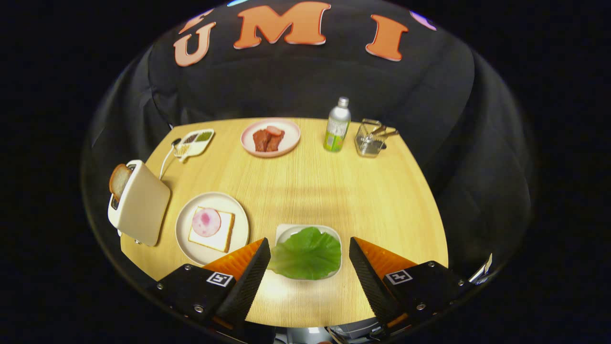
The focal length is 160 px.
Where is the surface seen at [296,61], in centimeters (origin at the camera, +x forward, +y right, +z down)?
(45.3, -5.7, -53.2)

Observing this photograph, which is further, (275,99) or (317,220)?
(275,99)

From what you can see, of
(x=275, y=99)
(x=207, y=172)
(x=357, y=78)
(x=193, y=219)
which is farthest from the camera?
(x=275, y=99)

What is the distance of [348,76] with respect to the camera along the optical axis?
0.494m

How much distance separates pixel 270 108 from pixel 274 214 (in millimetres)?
578

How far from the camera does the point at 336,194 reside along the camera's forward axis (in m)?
0.397

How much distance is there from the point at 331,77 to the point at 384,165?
44.8 cm

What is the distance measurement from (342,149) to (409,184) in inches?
10.33

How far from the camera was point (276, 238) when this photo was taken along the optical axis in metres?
0.303

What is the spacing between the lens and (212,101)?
631mm

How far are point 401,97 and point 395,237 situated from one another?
2.119ft

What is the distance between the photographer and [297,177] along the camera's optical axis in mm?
426

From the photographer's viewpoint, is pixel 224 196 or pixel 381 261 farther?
pixel 224 196

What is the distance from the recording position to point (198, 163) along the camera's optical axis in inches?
17.04

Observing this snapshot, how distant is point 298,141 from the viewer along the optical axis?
1.745 ft

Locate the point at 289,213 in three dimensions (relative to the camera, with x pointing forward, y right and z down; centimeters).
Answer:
(35.3, -4.9, 9.5)

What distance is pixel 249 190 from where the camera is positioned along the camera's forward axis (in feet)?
1.269
